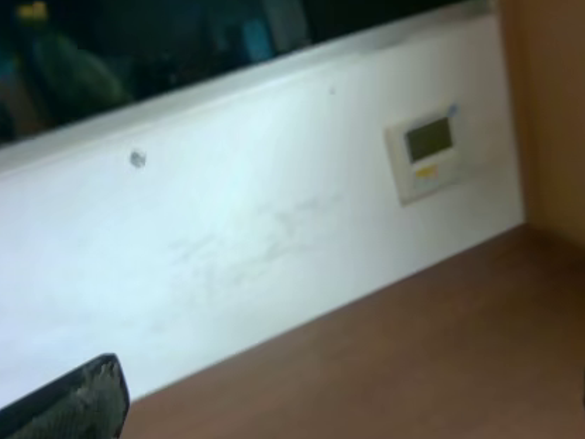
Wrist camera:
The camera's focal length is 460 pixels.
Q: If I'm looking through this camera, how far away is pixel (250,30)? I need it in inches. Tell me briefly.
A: Close to 24.3 inches.
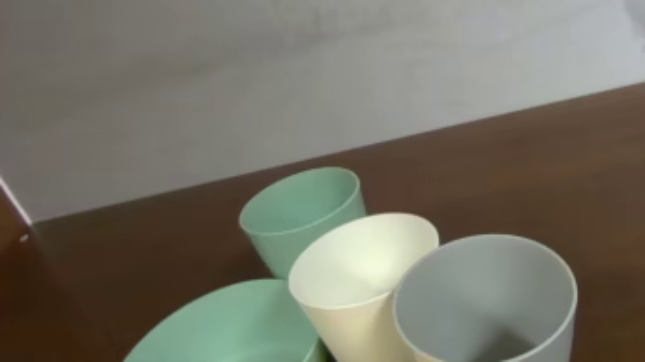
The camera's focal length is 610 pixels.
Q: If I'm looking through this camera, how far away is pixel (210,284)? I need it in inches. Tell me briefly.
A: Close to 20.0 inches.
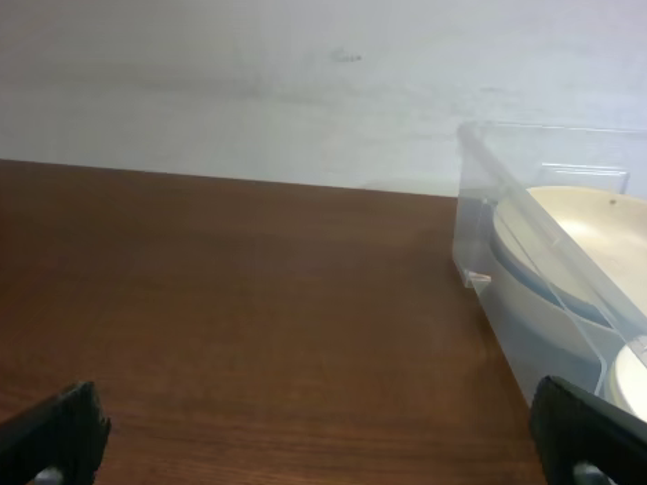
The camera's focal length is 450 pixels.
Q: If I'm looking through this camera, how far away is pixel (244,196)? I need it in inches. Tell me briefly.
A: Close to 23.1 inches.
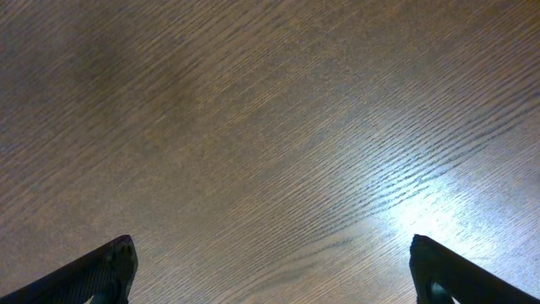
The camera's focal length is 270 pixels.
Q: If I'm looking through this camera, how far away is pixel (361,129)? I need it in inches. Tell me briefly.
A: Close to 8.2 inches.
